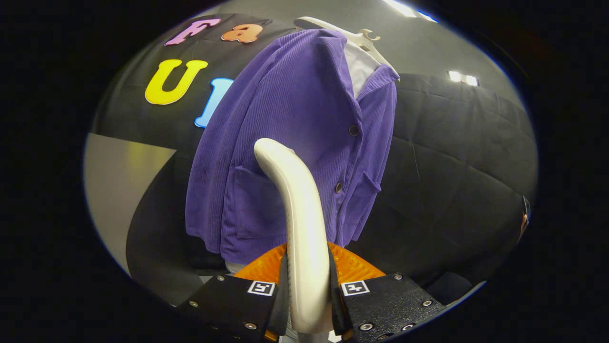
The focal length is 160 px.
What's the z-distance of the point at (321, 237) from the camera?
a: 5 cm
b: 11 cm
b
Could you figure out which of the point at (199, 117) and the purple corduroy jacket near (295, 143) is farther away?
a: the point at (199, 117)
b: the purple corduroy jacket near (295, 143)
a
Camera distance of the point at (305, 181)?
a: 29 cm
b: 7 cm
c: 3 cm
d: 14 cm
d
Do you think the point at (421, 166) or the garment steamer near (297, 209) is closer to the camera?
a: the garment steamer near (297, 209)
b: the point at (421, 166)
a
